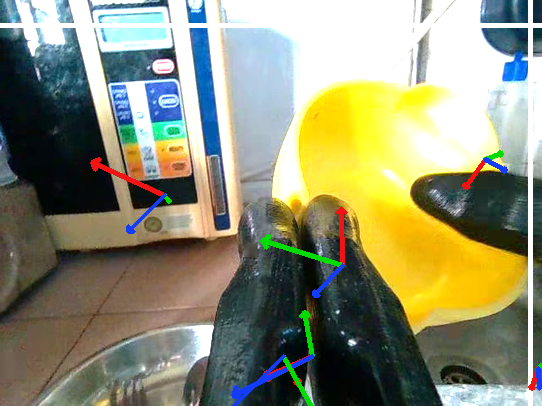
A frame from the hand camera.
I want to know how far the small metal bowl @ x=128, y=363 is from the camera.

0.224 meters

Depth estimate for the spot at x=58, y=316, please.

0.303 meters

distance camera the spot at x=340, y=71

0.501 meters

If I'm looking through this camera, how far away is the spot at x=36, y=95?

0.323 meters

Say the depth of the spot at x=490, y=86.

0.491 meters

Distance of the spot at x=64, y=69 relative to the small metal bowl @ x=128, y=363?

0.270 meters

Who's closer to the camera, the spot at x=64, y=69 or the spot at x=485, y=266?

the spot at x=485, y=266

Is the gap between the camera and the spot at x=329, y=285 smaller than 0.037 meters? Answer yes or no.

no

